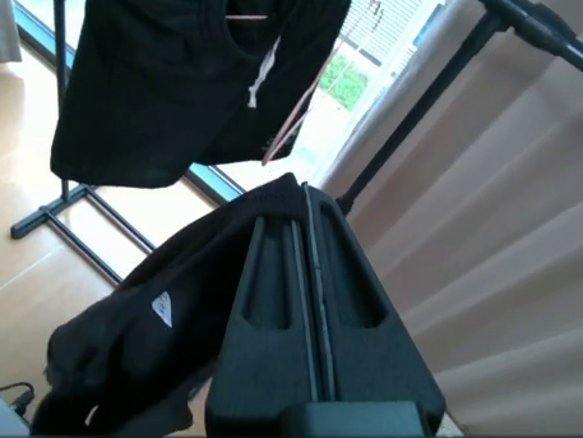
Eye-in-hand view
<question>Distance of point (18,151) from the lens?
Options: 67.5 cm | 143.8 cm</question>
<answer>143.8 cm</answer>
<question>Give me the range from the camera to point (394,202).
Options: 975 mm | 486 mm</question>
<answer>975 mm</answer>
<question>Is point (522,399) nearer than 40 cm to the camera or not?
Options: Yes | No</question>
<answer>No</answer>
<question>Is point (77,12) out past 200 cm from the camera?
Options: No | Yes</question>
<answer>No</answer>
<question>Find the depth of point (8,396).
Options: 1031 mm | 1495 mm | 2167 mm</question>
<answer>1031 mm</answer>
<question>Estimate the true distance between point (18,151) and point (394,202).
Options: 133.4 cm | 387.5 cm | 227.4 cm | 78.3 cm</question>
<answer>133.4 cm</answer>
